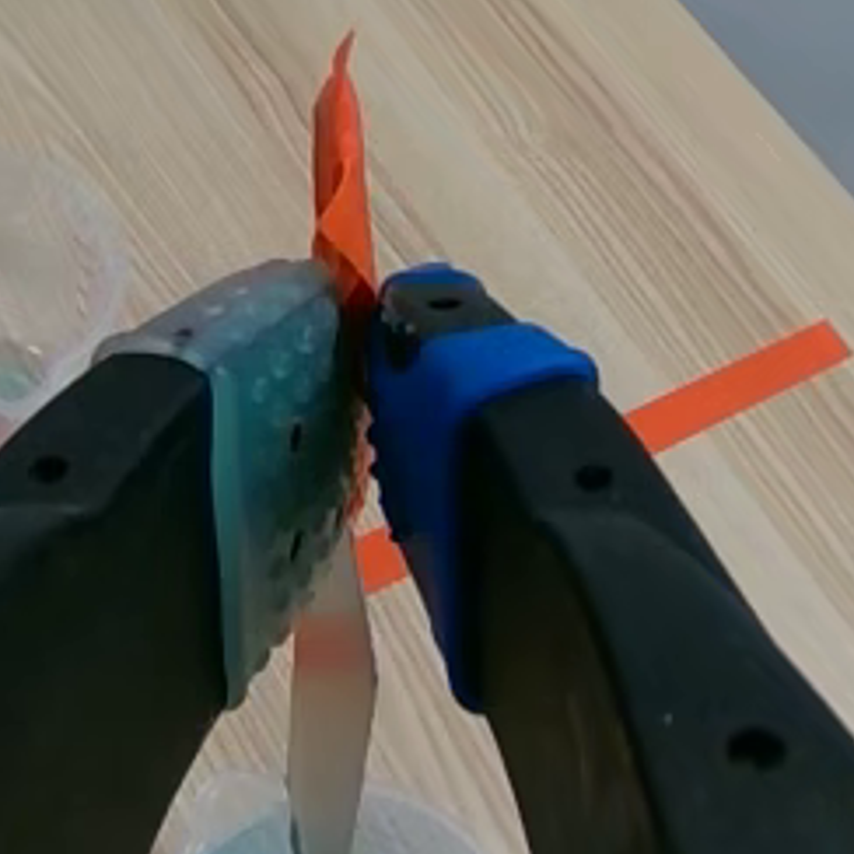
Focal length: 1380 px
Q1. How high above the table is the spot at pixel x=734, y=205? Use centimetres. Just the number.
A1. 0.0

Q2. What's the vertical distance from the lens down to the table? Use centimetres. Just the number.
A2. 42.8

